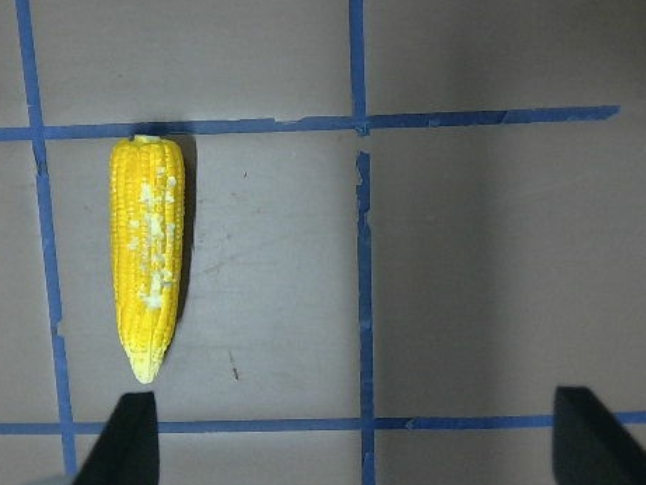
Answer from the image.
Please check if the corn's width goes beyond 3 centimeters.
[1] No
[2] Yes
Answer: [2]
What's the real length of the corn, longest dimension?
[1] 18.1 centimeters
[2] 28.9 centimeters
[3] 46.2 centimeters
Answer: [1]
Depth estimate for the corn, please.
[1] 84.6 centimeters
[2] 44.4 centimeters
Answer: [2]
